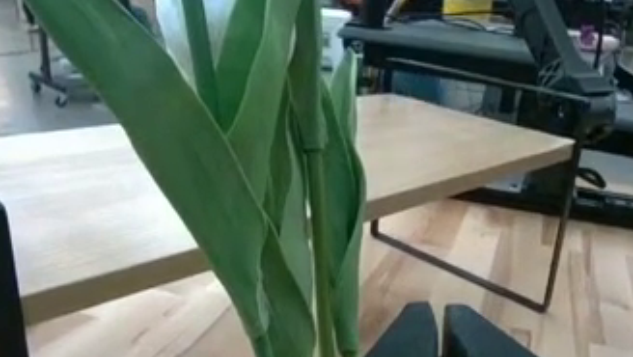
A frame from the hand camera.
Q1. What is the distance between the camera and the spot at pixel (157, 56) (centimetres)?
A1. 12.1

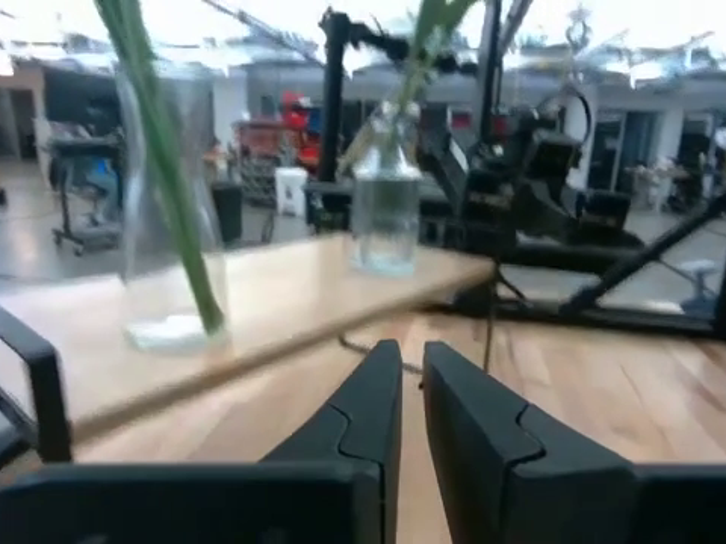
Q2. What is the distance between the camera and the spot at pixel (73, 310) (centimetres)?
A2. 32.5

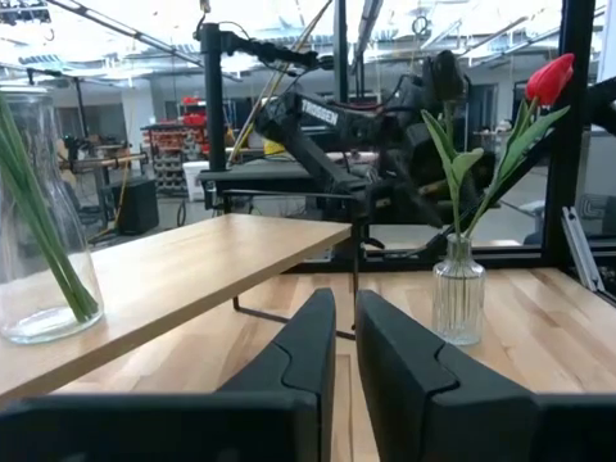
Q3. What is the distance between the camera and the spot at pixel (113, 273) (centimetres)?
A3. 36.2

